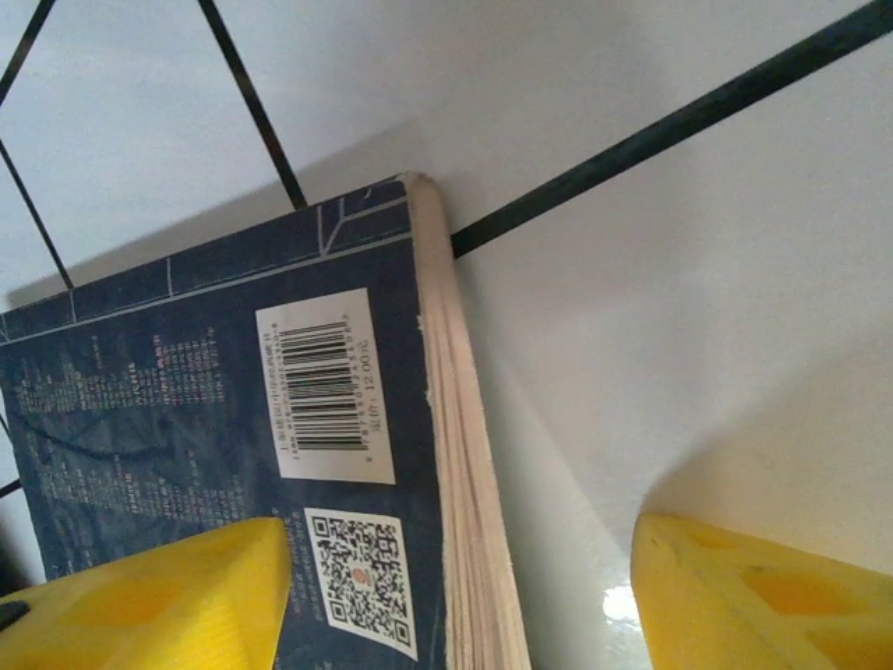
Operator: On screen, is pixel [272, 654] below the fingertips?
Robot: Yes
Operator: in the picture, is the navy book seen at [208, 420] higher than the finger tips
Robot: Yes
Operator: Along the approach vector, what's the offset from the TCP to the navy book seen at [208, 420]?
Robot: 3.7 cm
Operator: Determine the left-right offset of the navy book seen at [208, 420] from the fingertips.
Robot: Left 5.7 cm
